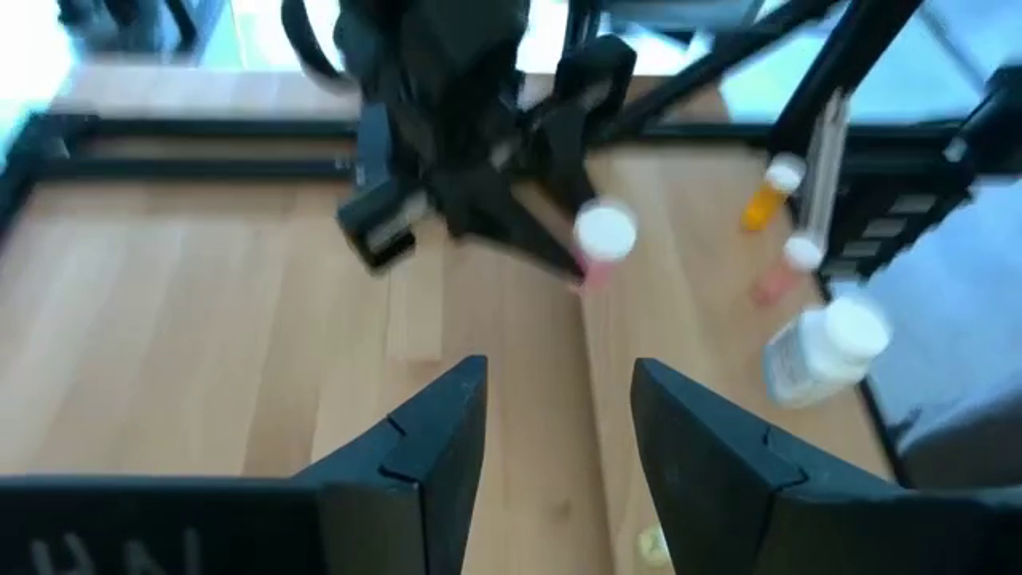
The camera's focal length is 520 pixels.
Sliding the white cap at x=604, y=222 away from the small medicine bottle at x=786, y=170? Push it left or right, as the camera sees it?
left
When the wrist drifts right in the image from above the white cap at x=604, y=222, is it going away from or toward the small medicine bottle at x=786, y=170?
toward
